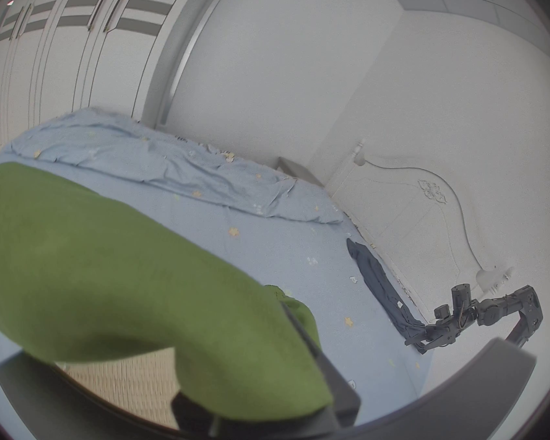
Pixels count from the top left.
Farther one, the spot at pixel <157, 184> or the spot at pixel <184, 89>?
the spot at pixel <184, 89>

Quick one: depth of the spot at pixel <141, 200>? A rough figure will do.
386 millimeters

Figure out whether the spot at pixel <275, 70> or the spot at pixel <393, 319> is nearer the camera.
the spot at pixel <393, 319>

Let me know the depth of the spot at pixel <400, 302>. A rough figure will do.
698 millimeters

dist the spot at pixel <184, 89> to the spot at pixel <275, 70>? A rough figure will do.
772 millimeters

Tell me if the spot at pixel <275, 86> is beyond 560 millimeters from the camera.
yes

